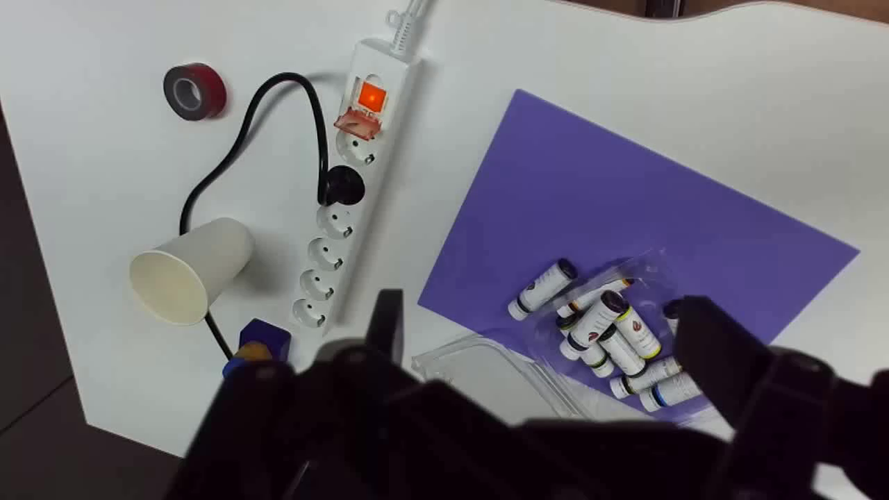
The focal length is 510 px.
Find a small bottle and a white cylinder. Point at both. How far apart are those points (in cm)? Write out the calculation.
Small bottle: at (560, 275), depth ~ 48.8 cm
White cylinder: at (183, 271), depth ~ 52.2 cm
Difference in the image plane ~ 37.8 cm
Depth difference = 52.2 - 48.8 = 3.4 cm
Straight-line distance = sqrt(difference in the image plane**2 + depth difference**2) = sqrt(37.8**2 + 3.4**2) = 38.0 cm
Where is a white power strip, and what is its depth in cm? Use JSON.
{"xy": [384, 67], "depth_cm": 42.1}
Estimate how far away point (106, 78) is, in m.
0.54
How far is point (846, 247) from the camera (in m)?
0.45
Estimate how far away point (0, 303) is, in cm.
105.1
